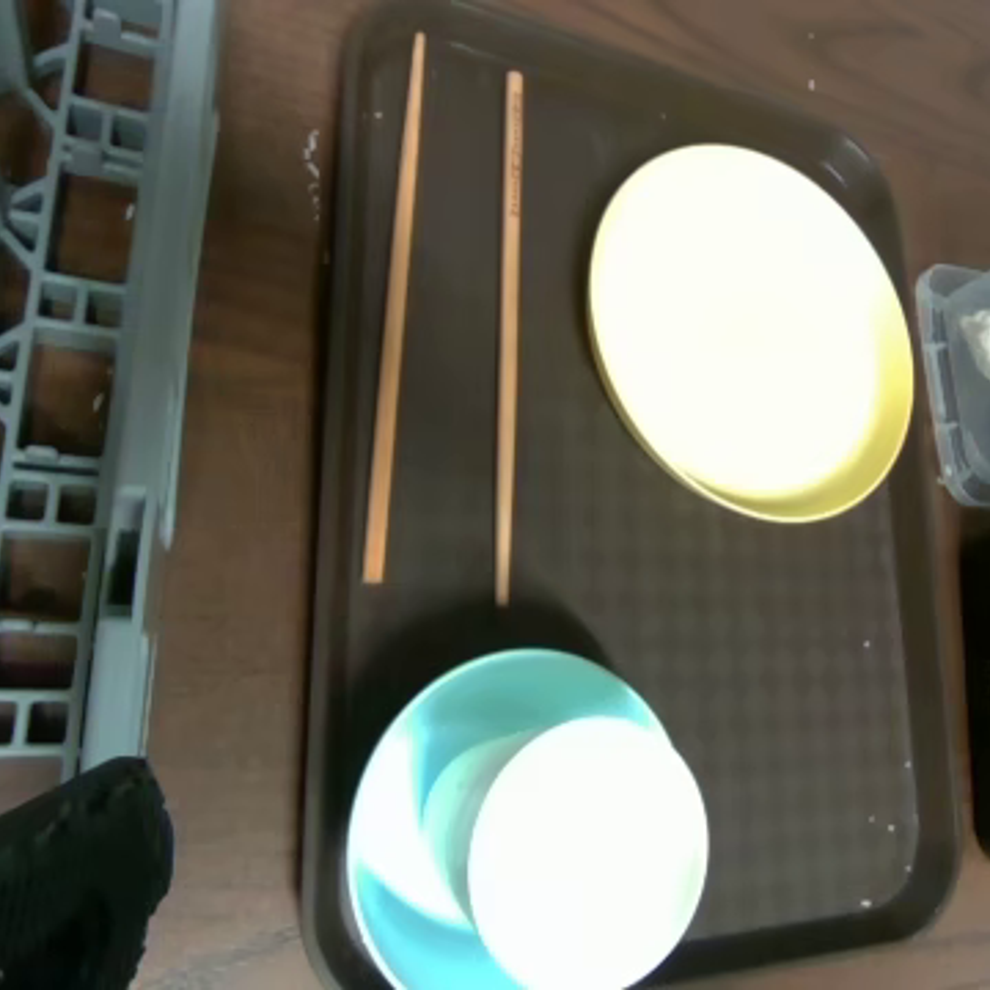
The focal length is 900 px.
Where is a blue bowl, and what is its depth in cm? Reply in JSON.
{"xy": [518, 688], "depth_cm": 30.1}
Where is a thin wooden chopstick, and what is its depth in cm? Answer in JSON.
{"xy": [413, 86], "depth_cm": 37.9}
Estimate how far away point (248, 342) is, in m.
0.328
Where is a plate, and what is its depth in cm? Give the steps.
Pixel: (743, 303)
Edge pixels: (660, 157), (838, 513)
Span in the image = √((838 - 660)² + (513 - 157)²) = 398 px
Real span ≈ 18.6 cm
Depth = focal length × real span / span in the image = 900 × 18.6 / 398 = 42.1 cm
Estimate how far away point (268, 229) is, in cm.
34.1
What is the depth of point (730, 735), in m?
0.386
